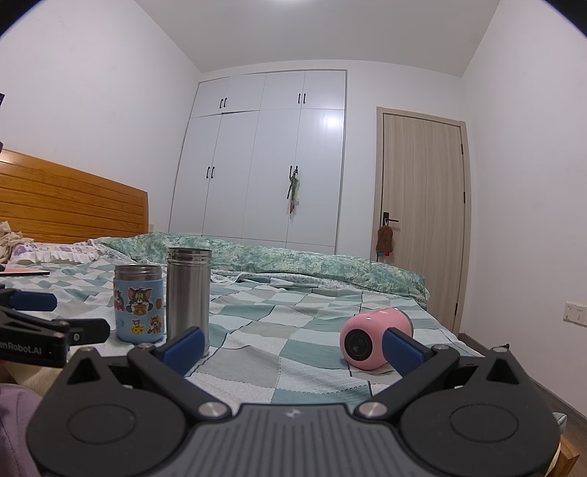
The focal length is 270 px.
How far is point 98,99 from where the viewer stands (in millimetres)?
1395

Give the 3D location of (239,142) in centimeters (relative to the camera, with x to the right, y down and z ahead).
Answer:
(-56.4, -122.4, 250.2)

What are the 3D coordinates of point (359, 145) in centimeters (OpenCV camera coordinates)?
(58.7, -108.9, 227.7)

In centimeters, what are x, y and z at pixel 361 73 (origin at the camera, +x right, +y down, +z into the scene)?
(68.8, -198.2, 225.3)

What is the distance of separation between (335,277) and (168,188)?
2232 mm

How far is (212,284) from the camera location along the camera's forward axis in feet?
3.326

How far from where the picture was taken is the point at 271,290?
1001 millimetres

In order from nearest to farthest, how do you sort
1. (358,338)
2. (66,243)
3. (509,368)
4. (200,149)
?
(509,368) < (358,338) < (66,243) < (200,149)

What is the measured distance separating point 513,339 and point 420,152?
176.1 cm

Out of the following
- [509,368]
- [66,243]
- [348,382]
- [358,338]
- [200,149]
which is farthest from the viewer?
[200,149]

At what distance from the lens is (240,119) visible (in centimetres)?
250.2

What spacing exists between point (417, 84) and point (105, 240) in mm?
3034

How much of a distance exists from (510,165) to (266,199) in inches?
82.35

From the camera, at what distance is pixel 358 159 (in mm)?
2282

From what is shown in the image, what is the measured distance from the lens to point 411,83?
2154 mm

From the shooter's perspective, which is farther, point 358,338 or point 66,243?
point 66,243

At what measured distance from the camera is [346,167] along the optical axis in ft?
7.562

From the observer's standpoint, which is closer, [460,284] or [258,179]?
[460,284]

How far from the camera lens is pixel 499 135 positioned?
1.508 meters

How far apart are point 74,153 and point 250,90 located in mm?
1919

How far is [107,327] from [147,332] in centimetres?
20.1

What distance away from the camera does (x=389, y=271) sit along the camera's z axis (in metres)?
1.196

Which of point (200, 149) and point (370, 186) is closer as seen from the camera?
point (370, 186)
